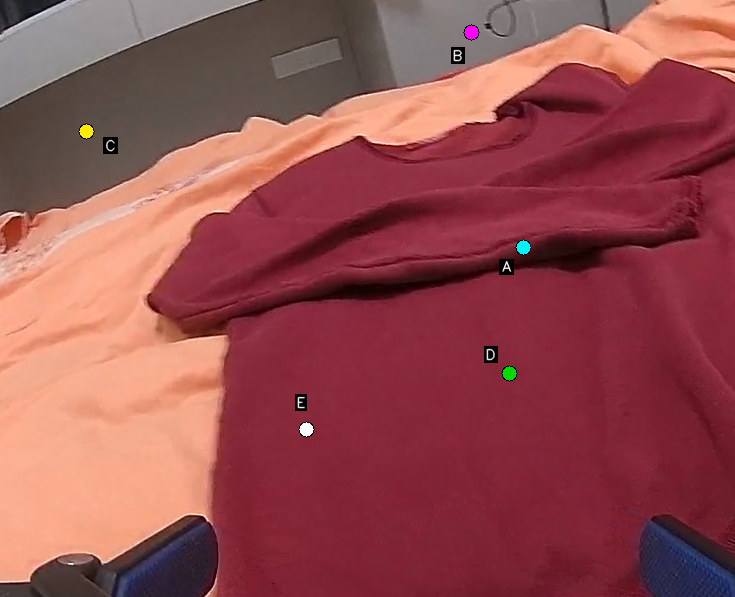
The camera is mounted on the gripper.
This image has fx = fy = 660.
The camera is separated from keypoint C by 222.4 centimeters.
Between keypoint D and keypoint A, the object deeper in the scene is keypoint A.
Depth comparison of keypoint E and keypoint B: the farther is keypoint B.
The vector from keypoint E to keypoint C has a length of 232.0 centimeters.
